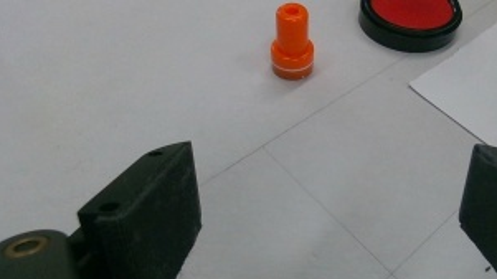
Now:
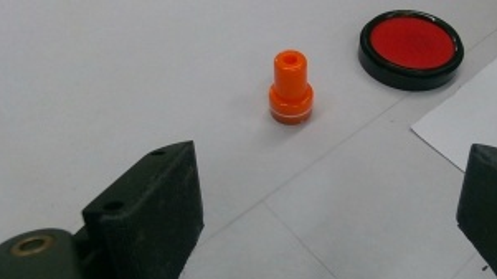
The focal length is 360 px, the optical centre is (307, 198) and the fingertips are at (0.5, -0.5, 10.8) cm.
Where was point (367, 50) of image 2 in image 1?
[367, 11]
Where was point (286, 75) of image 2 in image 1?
[288, 26]
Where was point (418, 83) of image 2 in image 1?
[417, 44]
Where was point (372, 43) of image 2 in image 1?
[372, 4]
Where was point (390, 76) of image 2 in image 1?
[390, 37]
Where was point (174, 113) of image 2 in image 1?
[177, 68]
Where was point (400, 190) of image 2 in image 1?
[398, 140]
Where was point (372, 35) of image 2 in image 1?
out of view
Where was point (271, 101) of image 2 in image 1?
[273, 56]
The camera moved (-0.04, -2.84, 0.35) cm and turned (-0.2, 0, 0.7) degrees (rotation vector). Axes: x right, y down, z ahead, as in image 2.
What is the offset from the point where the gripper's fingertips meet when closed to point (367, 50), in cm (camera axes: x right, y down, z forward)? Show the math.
Match in image 1: (367, 11)
Lens distortion: small
Without the rotation = (367, 11) rotated by (0.2, 0, -0.7) degrees = (365, 9)
Disparity in y = 9 - 50 = -41 px
Pixels from centre = 9 - 198 = -189 px
Depth = (focal length * move down - pixels from centre * move ahead) / disparity = (360 * (-2.84) - (-189) * 0.35) / (-41) = (-1022.4 - (-66.15)) / (-41) = -956.25 / (-41) = 23.3 cm
Right of the camera = (x - centre x) * depth / focal length = (367 - 307) * 23.3 / 360 = 3.9 cm
Down from the camera = (y - centre y) * depth / focal length = (50 - 198) * 23.3 / 360 = -9.6 cm
From the fingertips = (right, down, depth) - fingertips = (3.9, -9.6, 23.3) - (0.5, -0.5, 10.8) = (3.4, -9.1, 12.5) cm
Would closing now pinch that exact spot? no
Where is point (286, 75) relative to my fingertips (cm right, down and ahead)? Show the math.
Match in image 1: (288, 26)
Lens distortion: small
Without the rotation = (288, 26) rotated by (0.2, 0, -0.7) degrees = (286, 25)
Disparity in y = 25 - 75 = -50 px
Pixels from centre = 25 - 198 = -173 px
Depth = (focal length * move down - pixels from centre * move ahead) / disparity = (360 * (-2.84) - (-173) * 0.35) / (-50) = (-1022.4 - (-60.55)) / (-50) = -961.85 / (-50) = 19.2 cm
Right of the camera = (x - centre x) * depth / focal length = (286 - 307) * 19.2 / 360 = -1.1 cm
Down from the camera = (y - centre y) * depth / focal length = (75 - 198) * 19.2 / 360 = -6.6 cm
From the fingertips = (right, down, depth) - fingertips = (-1.1, -6.6, 19.2) - (0.5, -0.5, 10.8) = (-1.6, -6.1, 8.4) cm
Would closing now pinch that exact spot? no
